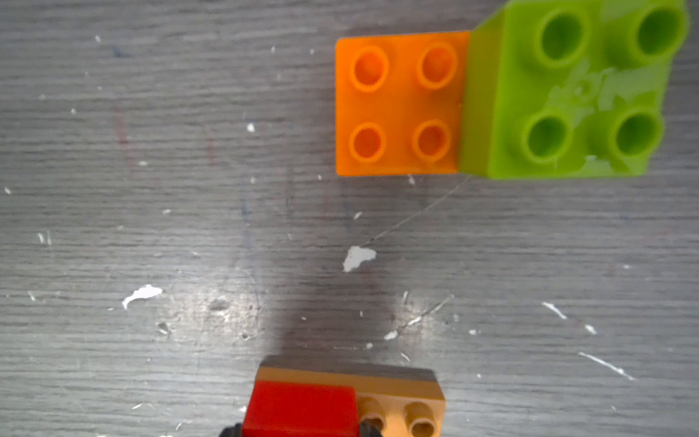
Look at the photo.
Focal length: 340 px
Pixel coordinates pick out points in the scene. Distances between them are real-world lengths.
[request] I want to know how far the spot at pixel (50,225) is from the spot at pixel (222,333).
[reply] 66 mm
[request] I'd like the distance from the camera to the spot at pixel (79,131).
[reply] 97 mm
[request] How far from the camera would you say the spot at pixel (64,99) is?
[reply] 95 mm
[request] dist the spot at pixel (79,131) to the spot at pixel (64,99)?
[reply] 9 mm
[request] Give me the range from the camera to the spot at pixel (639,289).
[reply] 111 mm
